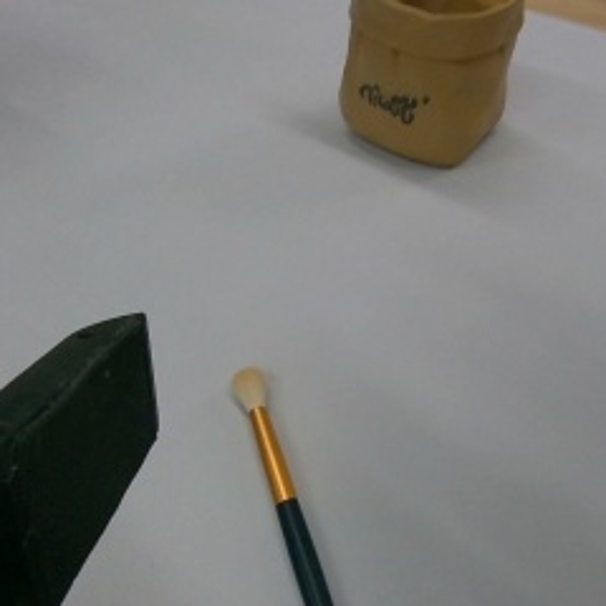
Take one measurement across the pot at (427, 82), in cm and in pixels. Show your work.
Physical size: about 7.8 cm
Edges: (345, 66), (505, 86)
Size in the image = sqrt((505 - 345)^2 + (86 - 66)^2) = 161 px
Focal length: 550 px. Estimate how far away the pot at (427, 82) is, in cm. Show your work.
Distance from the camera = focal length * physical size / size in the image = 550 * 7.8 / 161 = 26.6 cm
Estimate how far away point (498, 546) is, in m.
0.162
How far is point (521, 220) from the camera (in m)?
0.249
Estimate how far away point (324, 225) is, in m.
0.254
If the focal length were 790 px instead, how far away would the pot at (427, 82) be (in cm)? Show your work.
Distance from the camera = focal length * physical size / size in the image = 790 * 7.8 / 161 = 38.3 cm
